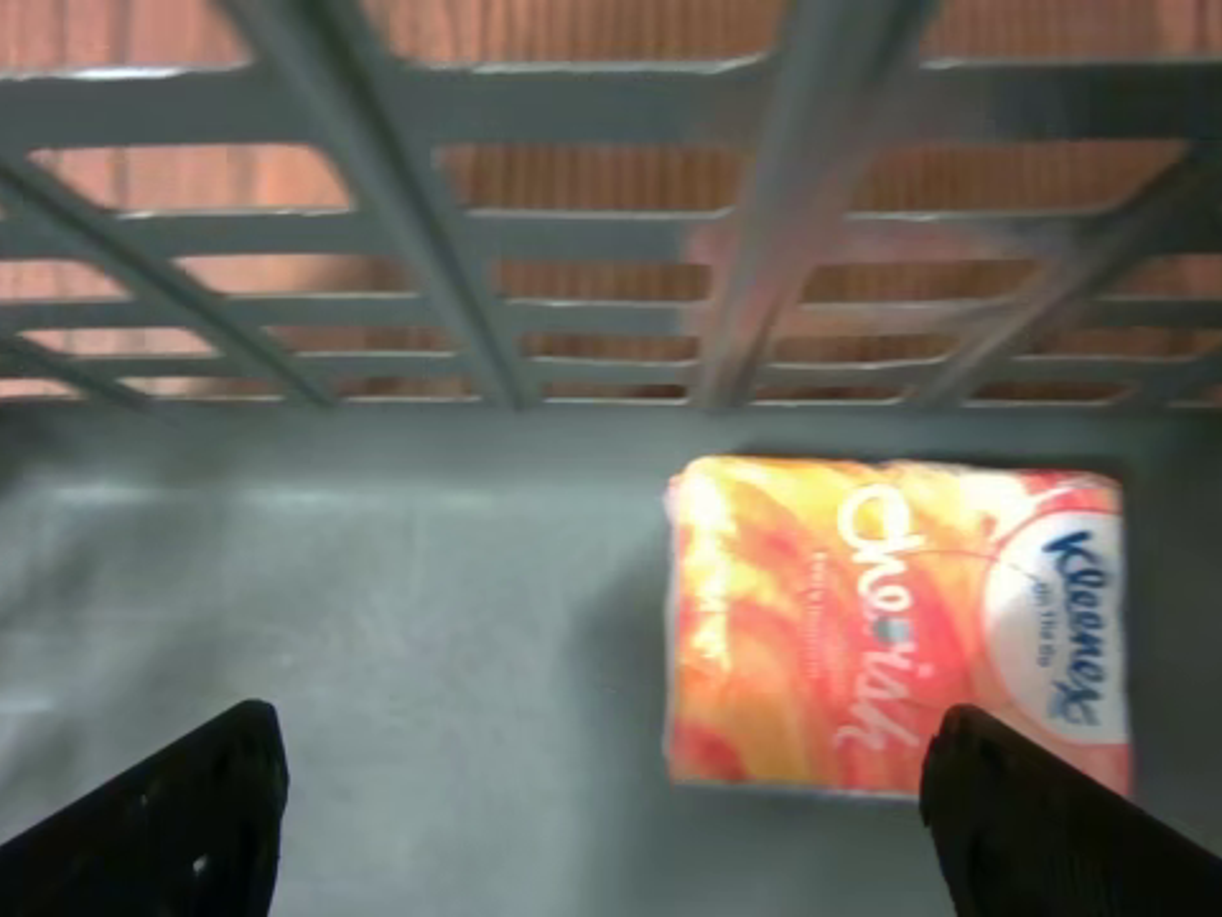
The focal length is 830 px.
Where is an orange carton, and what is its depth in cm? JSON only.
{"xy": [894, 589], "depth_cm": 12.6}
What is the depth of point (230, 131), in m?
0.063
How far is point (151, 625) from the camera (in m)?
0.163
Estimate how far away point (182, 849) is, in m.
0.078
